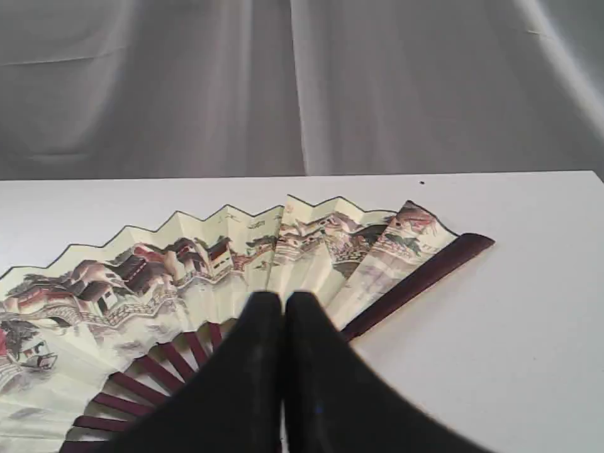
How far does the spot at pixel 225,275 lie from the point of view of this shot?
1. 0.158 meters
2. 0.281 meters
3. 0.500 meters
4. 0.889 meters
3. 0.500 meters

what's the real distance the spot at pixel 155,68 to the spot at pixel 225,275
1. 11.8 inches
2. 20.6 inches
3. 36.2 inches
3. 36.2 inches

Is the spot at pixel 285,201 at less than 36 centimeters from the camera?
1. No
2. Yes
1. No

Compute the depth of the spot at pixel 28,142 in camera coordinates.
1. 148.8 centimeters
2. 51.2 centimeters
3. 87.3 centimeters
1. 148.8 centimeters

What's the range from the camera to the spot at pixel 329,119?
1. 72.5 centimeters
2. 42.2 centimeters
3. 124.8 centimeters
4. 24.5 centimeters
3. 124.8 centimeters

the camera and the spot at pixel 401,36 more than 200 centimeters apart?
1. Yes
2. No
2. No

